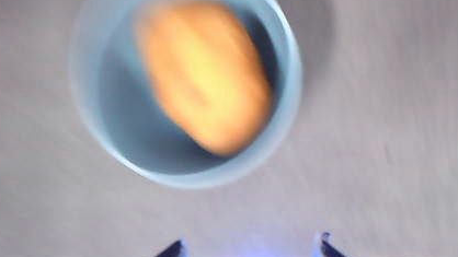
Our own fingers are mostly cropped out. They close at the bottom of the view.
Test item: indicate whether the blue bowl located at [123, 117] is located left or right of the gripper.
left

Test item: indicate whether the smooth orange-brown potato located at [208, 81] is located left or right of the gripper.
left

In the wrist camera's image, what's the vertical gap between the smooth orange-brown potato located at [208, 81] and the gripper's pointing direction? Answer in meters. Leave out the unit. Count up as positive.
0.016

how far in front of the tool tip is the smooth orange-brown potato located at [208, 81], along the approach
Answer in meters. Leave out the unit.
0.140

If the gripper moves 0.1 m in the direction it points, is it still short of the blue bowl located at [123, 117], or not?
yes

